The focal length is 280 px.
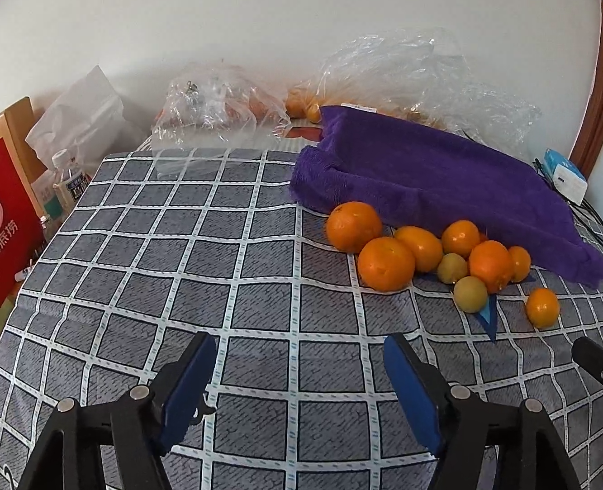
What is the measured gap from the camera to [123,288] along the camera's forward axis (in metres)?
0.169

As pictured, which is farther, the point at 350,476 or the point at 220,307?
the point at 220,307

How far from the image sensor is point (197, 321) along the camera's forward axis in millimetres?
163

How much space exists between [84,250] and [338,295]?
8.62 inches

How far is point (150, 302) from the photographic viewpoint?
16.7 cm

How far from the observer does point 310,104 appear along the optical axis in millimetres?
407

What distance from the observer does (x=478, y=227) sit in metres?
0.215

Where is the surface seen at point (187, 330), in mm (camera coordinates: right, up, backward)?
(-71, -52, -158)

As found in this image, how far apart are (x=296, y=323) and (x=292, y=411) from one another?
5.5cm

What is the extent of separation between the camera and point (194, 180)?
0.883ft

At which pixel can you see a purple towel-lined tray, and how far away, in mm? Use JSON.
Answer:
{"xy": [440, 180], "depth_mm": 302}

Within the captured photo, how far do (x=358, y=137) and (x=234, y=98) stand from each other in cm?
17.1

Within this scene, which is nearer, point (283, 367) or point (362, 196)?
point (283, 367)

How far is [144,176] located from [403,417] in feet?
1.057

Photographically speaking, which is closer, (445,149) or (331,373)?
(331,373)

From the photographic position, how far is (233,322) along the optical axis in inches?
6.46

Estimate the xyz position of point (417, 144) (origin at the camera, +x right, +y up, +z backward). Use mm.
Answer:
(166, 146, -359)

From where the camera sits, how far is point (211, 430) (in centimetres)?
11.4
